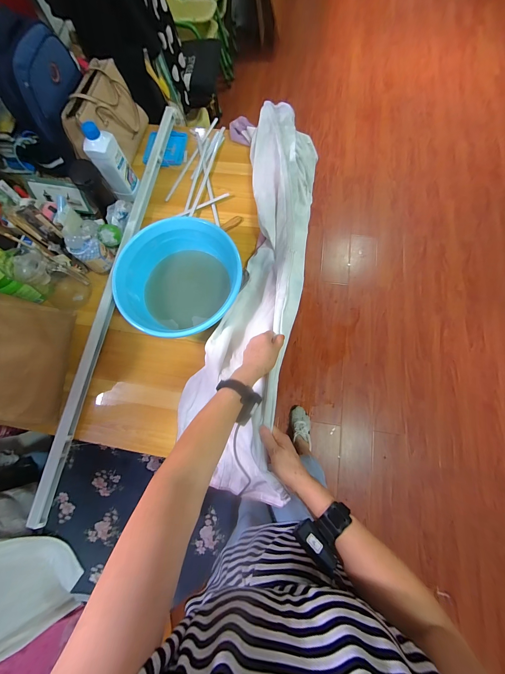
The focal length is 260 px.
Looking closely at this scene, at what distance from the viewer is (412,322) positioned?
4.734ft

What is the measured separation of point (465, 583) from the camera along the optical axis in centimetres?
113.4

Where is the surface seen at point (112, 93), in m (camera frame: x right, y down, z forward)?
(-0.448, -0.776, 0.820)

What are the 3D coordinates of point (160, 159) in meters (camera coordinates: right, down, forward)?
(-0.330, -0.636, 0.922)

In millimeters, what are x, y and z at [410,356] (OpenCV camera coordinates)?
(862, 107, 1405)

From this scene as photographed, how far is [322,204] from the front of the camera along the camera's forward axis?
1.695m

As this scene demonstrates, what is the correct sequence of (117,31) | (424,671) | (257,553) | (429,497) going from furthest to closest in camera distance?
(429,497)
(117,31)
(257,553)
(424,671)

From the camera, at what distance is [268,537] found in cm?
50.0

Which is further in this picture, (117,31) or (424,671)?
(117,31)

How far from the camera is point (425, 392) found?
4.466ft

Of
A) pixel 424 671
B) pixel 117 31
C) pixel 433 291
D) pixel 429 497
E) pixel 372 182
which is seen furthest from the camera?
pixel 372 182

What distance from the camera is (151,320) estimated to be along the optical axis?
721mm

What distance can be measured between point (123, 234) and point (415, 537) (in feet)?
5.792

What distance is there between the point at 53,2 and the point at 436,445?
2.356 m

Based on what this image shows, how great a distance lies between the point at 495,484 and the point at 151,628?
1.678 meters

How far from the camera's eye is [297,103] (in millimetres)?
1927

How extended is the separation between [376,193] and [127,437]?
76.59 inches

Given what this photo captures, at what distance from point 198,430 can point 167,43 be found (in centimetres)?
157.8

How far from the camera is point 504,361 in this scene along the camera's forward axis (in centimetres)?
139.3

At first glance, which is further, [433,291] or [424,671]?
[433,291]

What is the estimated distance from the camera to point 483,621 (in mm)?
1091

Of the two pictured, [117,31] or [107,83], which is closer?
[107,83]

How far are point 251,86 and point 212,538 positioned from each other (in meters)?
2.765
